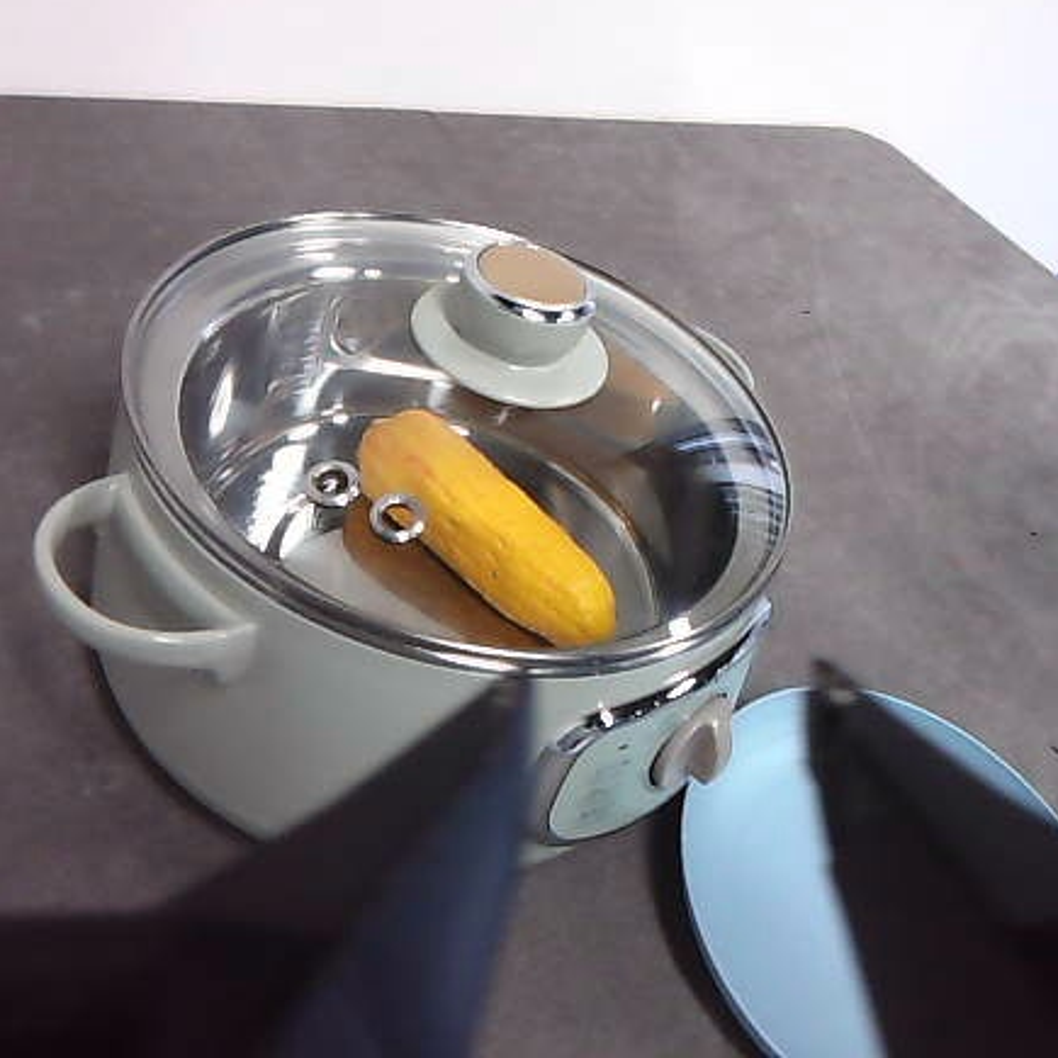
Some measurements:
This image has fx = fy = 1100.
From the viewpoint of this photo, the pot is 0.317m away.
The length of the lid @ [300, 329] is about 0.234m.
